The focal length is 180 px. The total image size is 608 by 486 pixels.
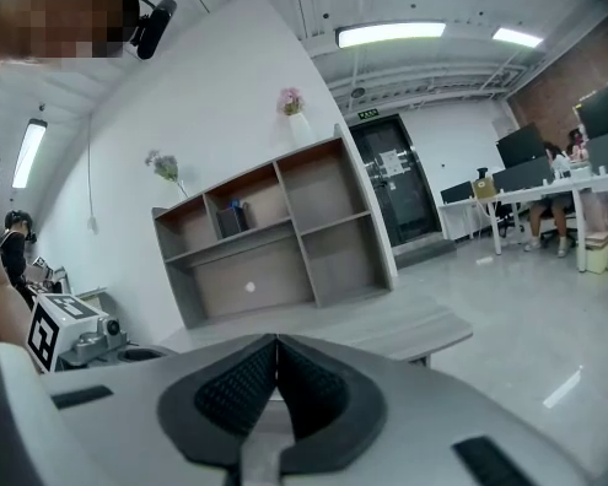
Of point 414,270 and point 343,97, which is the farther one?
point 414,270

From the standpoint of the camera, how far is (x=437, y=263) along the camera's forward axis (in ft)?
8.37

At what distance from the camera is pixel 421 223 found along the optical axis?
122.12 inches

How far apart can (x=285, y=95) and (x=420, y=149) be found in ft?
11.04

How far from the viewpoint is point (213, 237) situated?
78.6 cm

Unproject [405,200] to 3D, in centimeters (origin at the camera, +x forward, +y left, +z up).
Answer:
(311.0, -181.7, 74.0)

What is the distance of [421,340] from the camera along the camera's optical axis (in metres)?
0.31

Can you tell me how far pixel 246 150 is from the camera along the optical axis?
0.75m

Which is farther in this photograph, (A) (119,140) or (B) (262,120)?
(A) (119,140)

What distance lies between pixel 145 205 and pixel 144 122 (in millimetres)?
589

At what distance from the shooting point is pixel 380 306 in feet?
1.68

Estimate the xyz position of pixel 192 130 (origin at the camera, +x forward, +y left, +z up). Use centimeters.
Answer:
(77.5, 57.0, 60.1)

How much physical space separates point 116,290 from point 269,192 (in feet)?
4.56

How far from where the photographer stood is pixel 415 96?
2.55 meters

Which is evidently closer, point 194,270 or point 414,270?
point 194,270

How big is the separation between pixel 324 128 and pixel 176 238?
33.55 inches

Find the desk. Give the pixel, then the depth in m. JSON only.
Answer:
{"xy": [387, 327], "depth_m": 0.400}

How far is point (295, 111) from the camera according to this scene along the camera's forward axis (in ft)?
2.07
